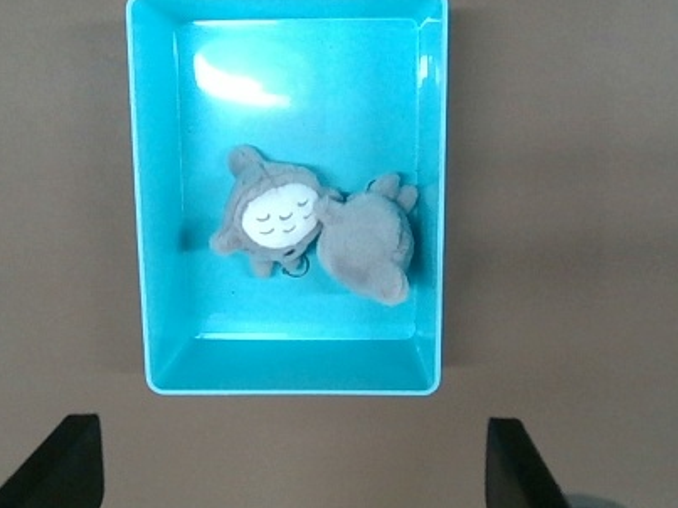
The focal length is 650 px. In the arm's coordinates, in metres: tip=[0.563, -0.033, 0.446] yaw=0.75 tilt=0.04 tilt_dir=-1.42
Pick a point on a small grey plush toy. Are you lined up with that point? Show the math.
Small grey plush toy: at (365, 243)
Where the gripper would land: (333, 227)
Error right in the picture ~ 0.026 m
Error up in the picture ~ -0.012 m
Picture right, in the arm's axes = (cos(yaw), sin(yaw)) = (cos(0.75), sin(0.75)) = (0.732, 0.682)
Picture up, in the arm's axes = (-sin(yaw), cos(yaw)) = (-0.682, 0.732)
Move = error right * picture right + error up * picture up = 0.026 * (0.732, 0.682) + (-0.012) * (-0.682, 0.732) = (0.027, 0.009) m
New position = tip + move = (0.563, -0.033) + (0.027, 0.009) = (0.590, -0.024) m
Length of the move = sqrt(0.027**2 + 0.009**2) = 0.028 m
Lined up (within 0.02 m)? 0.028 >= 0.02, so no
